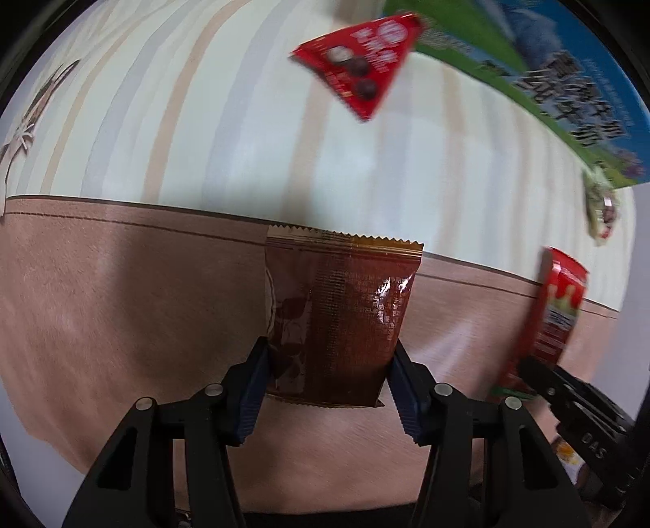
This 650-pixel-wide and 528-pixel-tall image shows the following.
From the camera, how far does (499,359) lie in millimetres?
168

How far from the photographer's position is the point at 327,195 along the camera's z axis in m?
0.136

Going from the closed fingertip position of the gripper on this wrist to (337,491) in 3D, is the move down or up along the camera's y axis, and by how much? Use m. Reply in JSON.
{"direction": "down", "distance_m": 0.162}

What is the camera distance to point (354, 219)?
139mm

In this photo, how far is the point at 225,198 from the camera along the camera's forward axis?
133 millimetres

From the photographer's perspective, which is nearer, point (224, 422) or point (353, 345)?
point (224, 422)

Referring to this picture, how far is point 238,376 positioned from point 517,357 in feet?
0.716

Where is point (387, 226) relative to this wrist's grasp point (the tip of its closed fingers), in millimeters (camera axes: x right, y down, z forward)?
(35, -63, 11)

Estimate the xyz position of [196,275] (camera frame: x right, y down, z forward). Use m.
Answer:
(-0.079, 0.000, 0.141)

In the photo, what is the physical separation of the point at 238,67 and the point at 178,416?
193 millimetres

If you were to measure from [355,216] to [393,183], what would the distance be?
31 mm

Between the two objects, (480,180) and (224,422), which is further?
(480,180)

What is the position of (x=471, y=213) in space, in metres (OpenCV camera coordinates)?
(0.097, -0.042, 0.145)

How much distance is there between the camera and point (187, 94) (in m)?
0.117

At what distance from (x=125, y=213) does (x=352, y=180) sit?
154 millimetres

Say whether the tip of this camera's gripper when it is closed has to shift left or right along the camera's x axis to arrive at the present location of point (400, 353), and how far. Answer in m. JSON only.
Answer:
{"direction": "right", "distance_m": 0.033}

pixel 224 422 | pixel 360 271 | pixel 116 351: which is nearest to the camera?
pixel 224 422

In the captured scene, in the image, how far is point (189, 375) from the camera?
14.4 centimetres

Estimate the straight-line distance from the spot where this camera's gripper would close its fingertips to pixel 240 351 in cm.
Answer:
5.7

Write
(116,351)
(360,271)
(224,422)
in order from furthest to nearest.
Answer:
(116,351) → (360,271) → (224,422)

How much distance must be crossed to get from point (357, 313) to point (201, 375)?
12.0 cm

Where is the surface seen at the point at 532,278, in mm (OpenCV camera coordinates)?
(175, 3, 161)

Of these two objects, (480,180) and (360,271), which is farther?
(480,180)

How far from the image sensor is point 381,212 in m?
0.140

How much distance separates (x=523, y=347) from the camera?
163 mm

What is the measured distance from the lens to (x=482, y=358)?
0.539 ft

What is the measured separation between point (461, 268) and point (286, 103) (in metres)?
0.152
